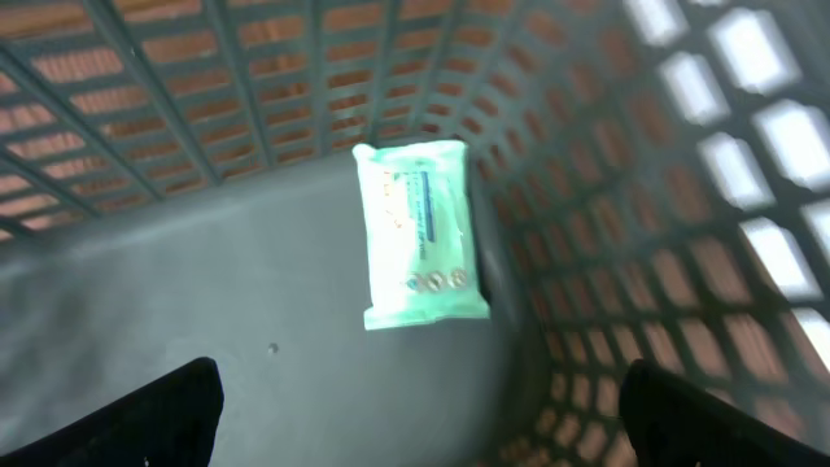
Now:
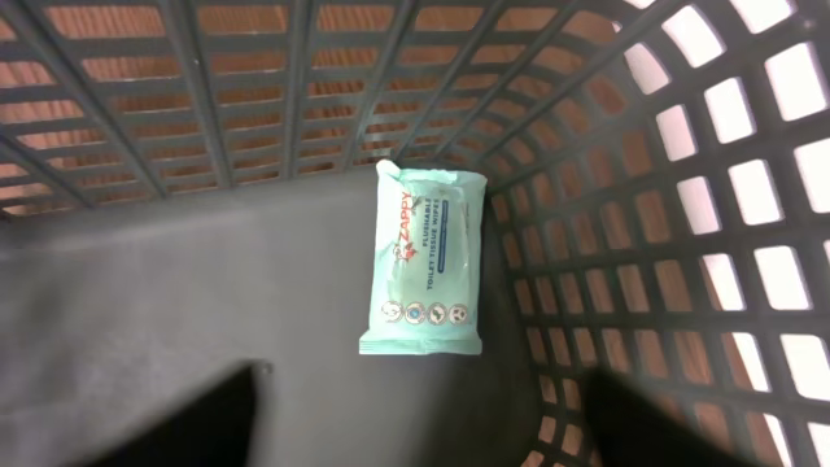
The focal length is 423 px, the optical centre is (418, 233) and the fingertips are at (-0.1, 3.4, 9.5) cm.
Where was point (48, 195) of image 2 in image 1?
[56, 205]
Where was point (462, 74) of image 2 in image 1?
[397, 33]
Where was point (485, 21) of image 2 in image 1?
out of view
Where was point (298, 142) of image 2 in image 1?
[266, 127]
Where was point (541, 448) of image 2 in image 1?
[554, 404]
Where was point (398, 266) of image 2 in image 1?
[390, 241]
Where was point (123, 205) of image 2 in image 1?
[125, 211]
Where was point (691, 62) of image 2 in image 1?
out of view
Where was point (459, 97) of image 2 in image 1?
[408, 60]
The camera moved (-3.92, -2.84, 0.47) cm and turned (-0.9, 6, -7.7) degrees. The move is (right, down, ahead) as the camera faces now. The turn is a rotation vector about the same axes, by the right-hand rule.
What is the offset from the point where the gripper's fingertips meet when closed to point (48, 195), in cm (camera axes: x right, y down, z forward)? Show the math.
Same point in image 1: (56, 205)
Lens distortion: small
With the camera's turn undone = (56, 205) rotated by (0.9, -6, 7.7) degrees = (-21, 138)
Shift in x = -21 - 48 = -69 px
Pixels from centre = -21 - 418 = -439 px
Depth = (focal length * move right - pixels from centre * move ahead) / shift = (423 * (-3.92) - (-439) * 0.47) / (-69) = (-1658.16 - (-206.33)) / (-69) = -1451.83 / (-69) = 21.0 cm
Right of the camera ~ -18.6 cm
Down from the camera ~ -1.9 cm
Offset = (right, down, depth) - fingertips = (-18.6, -1.9, 21.0) - (-0.1, 3.4, 9.5) = (-18.5, -5.3, 11.5) cm
If I closed now, would that point be between the fingertips? no
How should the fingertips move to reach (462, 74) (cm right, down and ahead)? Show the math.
Same point in image 1: (397, 33)
Lens distortion: small
With the camera's turn undone = (397, 33) rotated by (0.9, -6, 7.7) degrees = (380, 19)
Shift in x = 380 - 462 = -82 px
Pixels from centre = 380 - 418 = -38 px
Depth = (focal length * move right - pixels from centre * move ahead) / shift = (423 * (-3.92) - (-38) * 0.47) / (-82) = (-1658.16 - (-17.86)) / (-82) = -1640.3 / (-82) = 20.0 cm
Right of the camera = (x - centre x) * depth / focal length = (462 - 418) * 20.0 / 423 = 2.1 cm
Down from the camera = (y - centre y) * depth / focal length = (74 - 233) * 20.0 / 423 = -7.5 cm
Offset = (right, down, depth) - fingertips = (2.1, -7.5, 20.0) - (-0.1, 3.4, 9.5) = (2.2, -10.9, 10.5) cm
If I closed now, would that point be between the fingertips? no
